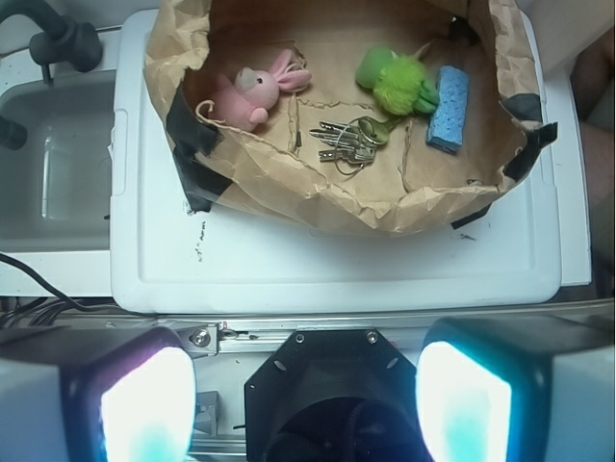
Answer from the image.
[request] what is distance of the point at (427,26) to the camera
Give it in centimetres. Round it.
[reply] 28 centimetres
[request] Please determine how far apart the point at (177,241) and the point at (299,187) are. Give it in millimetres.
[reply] 167 millimetres
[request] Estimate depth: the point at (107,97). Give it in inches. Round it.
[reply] 12 inches
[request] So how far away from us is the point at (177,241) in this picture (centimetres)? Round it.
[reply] 29 centimetres
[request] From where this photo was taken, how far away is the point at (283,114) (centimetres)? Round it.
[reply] 29 centimetres
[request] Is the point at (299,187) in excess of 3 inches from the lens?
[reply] yep
